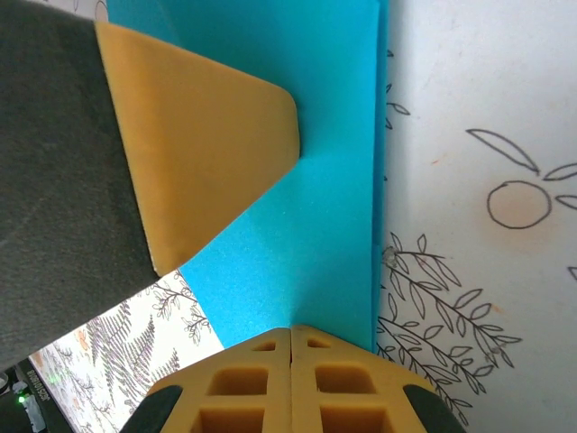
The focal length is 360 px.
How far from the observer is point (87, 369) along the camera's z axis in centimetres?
23.5

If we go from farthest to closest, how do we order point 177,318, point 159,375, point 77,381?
point 77,381
point 159,375
point 177,318

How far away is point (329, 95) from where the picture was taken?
0.228 feet

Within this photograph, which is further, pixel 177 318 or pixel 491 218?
pixel 177 318

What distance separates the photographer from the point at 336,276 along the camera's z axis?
0.264 feet

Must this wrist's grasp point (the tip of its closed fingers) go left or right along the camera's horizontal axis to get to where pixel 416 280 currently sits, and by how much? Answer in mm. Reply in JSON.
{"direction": "right", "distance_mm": 24}

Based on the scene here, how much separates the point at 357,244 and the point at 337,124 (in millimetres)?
25

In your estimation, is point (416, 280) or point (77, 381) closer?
point (416, 280)

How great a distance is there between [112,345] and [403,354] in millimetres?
173

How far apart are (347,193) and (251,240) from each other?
0.03 meters

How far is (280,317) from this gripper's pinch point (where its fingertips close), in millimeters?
8

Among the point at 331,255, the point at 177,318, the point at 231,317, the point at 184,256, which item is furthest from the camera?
the point at 177,318

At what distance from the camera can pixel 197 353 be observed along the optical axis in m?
0.13

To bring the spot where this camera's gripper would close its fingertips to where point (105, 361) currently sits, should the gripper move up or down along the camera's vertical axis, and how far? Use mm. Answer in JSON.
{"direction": "down", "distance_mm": 51}

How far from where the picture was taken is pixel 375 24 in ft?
0.20

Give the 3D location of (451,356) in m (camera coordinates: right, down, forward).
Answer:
(0.032, 0.028, 0.069)

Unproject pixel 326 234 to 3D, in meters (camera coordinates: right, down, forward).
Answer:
(0.008, 0.004, 0.079)

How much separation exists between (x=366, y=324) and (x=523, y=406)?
31 millimetres

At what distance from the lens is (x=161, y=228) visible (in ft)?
0.17

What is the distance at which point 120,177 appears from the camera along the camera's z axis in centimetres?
4.9

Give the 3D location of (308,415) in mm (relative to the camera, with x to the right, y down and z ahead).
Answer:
(3, 31, 56)

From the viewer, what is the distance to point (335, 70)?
6.7 cm

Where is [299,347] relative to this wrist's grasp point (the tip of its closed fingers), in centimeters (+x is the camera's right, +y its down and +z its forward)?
(0.2, -0.5, -1.6)

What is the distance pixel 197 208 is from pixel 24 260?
24 millimetres

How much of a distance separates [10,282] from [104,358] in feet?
0.62

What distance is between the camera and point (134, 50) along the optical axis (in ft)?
0.15

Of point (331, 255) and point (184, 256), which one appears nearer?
point (184, 256)
